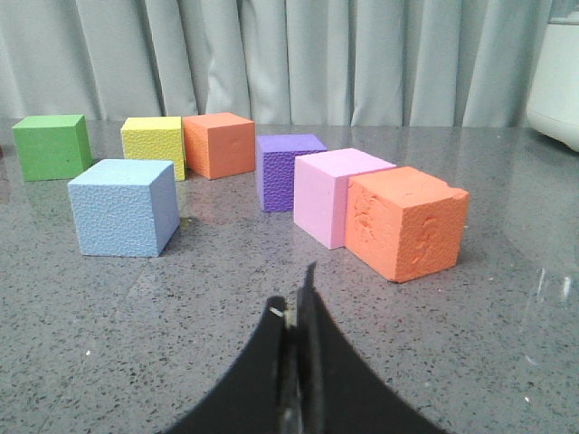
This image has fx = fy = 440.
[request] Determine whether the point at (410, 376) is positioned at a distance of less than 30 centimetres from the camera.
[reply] yes
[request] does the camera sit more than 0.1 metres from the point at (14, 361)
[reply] yes
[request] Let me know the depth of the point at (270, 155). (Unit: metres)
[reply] 0.398 metres
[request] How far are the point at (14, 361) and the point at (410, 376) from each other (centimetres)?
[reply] 20.9 centimetres
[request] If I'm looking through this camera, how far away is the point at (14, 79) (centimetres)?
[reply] 76.0 centimetres
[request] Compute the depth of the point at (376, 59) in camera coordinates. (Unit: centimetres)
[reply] 72.0 centimetres
